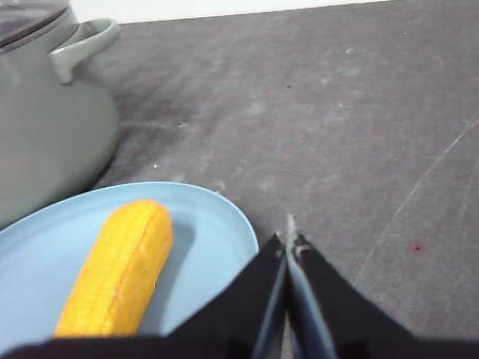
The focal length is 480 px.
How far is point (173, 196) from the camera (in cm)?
34.6
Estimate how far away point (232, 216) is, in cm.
31.5
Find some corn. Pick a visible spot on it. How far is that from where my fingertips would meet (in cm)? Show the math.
Where the fingertips would meet: pixel (288, 244), depth: about 13.4 cm
Corn: pixel (120, 265), depth: about 26.2 cm
Forward = object depth - fingertip depth = 26.2 - 13.4 = 12.8 cm
Right of the fingertips: about -9.1 cm
Down from the fingertips: about 3.6 cm
Total distance = sqrt(forward^2 + right^2 + down^2) = sqrt(12.8^2 + (-9.1)^2 + 3.6^2) = 16.1 cm
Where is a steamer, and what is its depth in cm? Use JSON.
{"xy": [13, 126], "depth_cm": 31.6}
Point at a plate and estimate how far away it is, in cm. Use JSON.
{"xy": [2, 292], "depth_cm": 30.6}
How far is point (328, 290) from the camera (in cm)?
9.6
